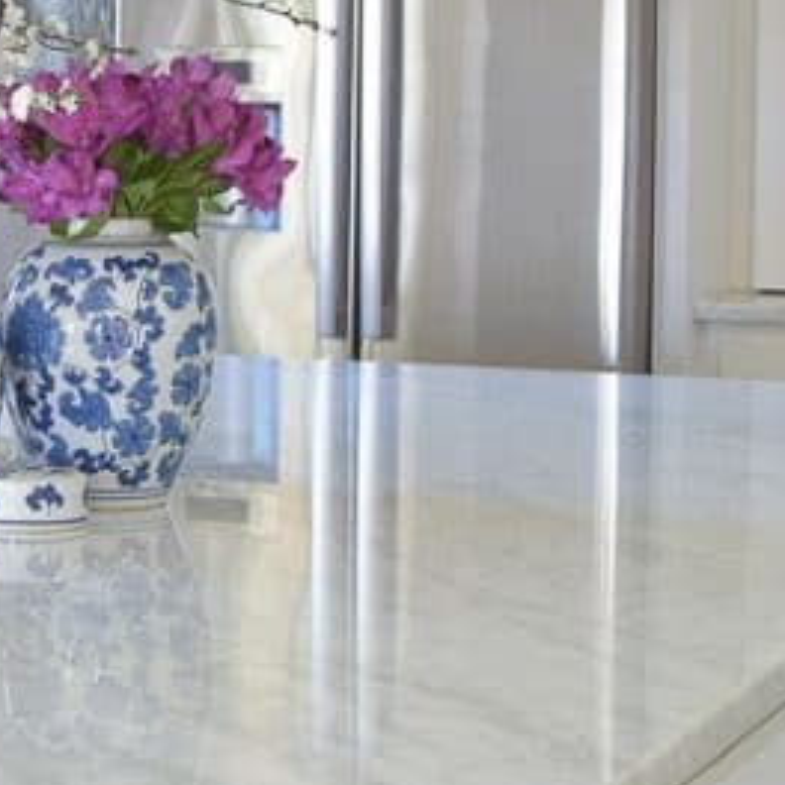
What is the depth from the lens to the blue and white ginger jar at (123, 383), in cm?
226.6
